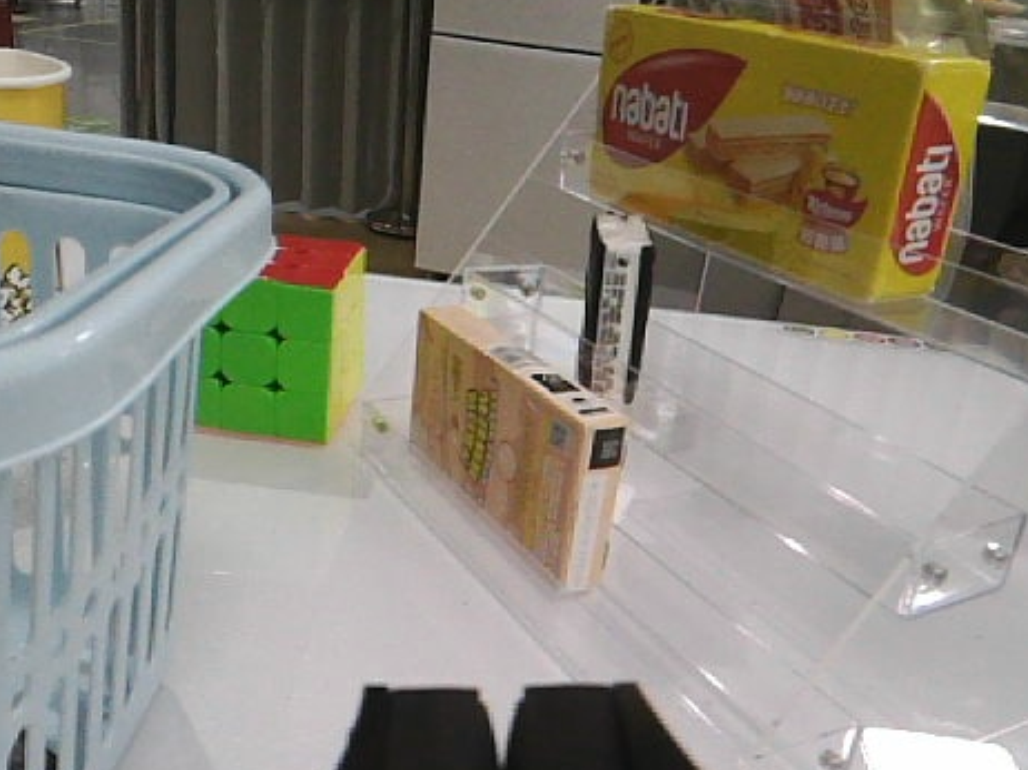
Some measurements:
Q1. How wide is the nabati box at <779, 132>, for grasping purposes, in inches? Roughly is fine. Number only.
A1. 4

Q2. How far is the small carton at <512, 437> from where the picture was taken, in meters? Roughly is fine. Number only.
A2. 0.50

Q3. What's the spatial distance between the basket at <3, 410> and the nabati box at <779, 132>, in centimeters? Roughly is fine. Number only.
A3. 36

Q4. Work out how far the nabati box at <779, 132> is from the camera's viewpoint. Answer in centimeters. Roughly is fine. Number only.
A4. 45

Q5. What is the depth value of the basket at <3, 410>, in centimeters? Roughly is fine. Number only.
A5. 19

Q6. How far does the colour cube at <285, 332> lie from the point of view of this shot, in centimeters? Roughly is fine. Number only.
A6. 57

